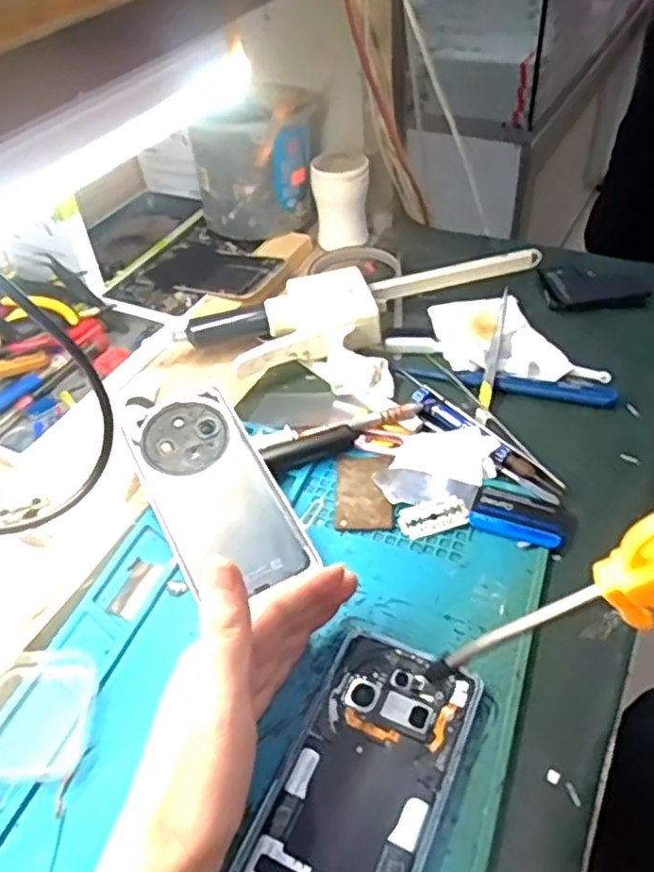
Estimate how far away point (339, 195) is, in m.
0.665
